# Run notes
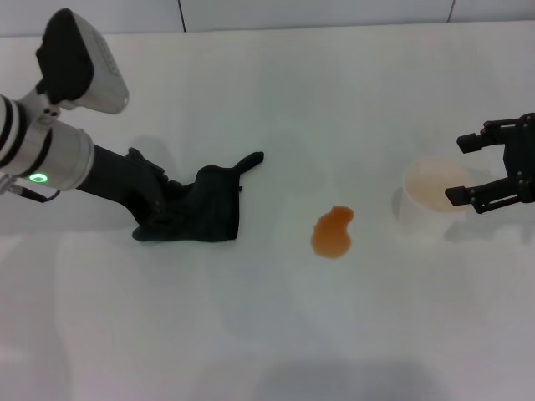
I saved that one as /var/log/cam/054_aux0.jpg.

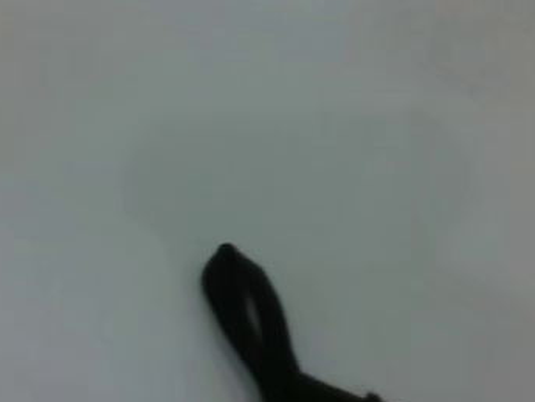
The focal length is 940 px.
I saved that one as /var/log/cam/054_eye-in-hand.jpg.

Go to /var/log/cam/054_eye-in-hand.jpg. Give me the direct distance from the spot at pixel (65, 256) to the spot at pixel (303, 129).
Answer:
As the crow flies, the spot at pixel (65, 256) to the spot at pixel (303, 129) is 8cm.
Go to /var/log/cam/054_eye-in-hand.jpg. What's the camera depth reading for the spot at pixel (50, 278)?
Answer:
Relative to the camera, the spot at pixel (50, 278) sits at a depth of 25cm.
